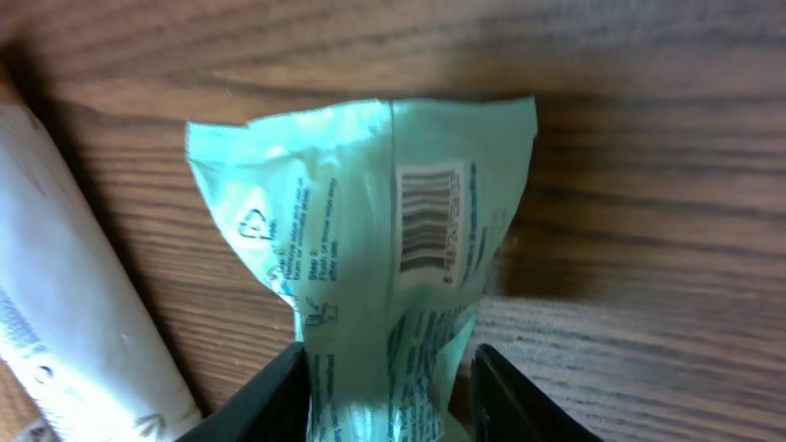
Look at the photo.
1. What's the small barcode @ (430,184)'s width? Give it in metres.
0.013m
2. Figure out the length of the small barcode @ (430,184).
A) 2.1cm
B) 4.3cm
A
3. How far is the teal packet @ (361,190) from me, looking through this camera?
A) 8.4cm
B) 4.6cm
A
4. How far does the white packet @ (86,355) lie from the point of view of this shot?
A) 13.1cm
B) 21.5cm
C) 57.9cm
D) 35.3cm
A
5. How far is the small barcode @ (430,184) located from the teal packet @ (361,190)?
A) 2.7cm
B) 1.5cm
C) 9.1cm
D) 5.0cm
B
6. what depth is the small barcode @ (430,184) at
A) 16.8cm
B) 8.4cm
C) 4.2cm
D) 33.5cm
B
